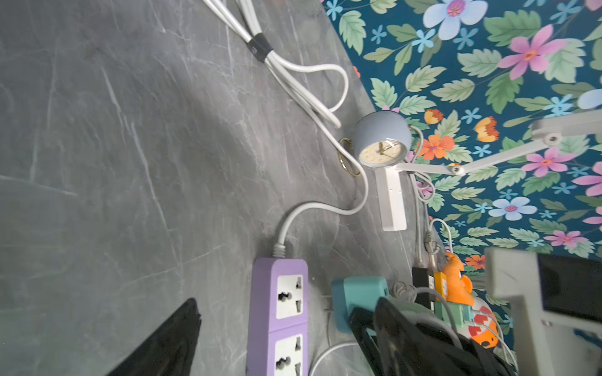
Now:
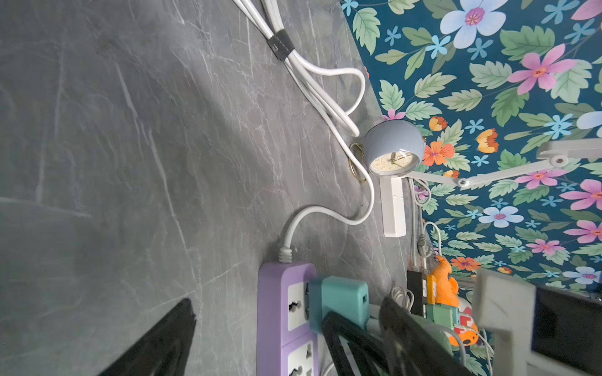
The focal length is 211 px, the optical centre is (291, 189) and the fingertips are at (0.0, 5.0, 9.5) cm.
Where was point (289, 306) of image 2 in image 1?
[278, 295]
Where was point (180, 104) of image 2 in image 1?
[161, 100]
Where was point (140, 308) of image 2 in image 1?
[122, 279]
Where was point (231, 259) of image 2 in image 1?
[213, 242]
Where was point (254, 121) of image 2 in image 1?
[235, 116]
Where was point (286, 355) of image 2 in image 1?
[274, 341]
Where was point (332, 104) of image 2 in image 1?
[312, 99]
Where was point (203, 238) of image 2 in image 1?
[185, 221]
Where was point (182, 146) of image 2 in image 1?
[163, 137]
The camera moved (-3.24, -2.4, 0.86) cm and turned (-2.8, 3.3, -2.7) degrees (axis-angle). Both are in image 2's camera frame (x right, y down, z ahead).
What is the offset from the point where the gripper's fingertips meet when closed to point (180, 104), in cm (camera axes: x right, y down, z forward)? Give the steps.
Match in image 1: (161, 100)
Lens distortion: small
Without the rotation = (161, 100) rotated by (2.8, -3.3, 2.7) degrees = (145, 77)
Shift in x = 145 - 180 = -35 px
Pixels from centre = 145 - 291 = -146 px
Depth = (focal length * move right - pixels from centre * move ahead) / shift = (211 * (-3.24) - (-146) * 0.86) / (-35) = (-683.64 - (-125.56)) / (-35) = -558.08 / (-35) = 15.9 cm
Right of the camera: about -8.3 cm
Down from the camera: about -6.0 cm
Offset = (right, down, depth) - fingertips = (-8.3, -6.0, 15.9) - (0.0, 5.0, 9.5) = (-8.3, -11.0, 6.4) cm
Would the fingertips close on that exact spot? no
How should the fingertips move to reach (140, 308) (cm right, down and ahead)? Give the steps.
Match in image 1: (122, 279)
Lens distortion: small
Without the rotation = (122, 279) rotated by (2.8, -3.3, 2.7) degrees = (101, 263)
Shift in y = 263 - 308 = -45 px
Pixels from centre = 263 - 189 = 74 px
Depth = (focal length * move down - pixels from centre * move ahead) / shift = (211 * (-2.4) - 74 * 0.86) / (-45) = (-506.4 - 63.64) / (-45) = -570.04 / (-45) = 12.7 cm
Right of the camera: about -9.1 cm
Down from the camera: about 6.7 cm
Offset = (right, down, depth) - fingertips = (-9.1, 6.7, 12.7) - (0.0, 5.0, 9.5) = (-9.1, 1.7, 3.2) cm
Would the fingertips close on that exact spot? no
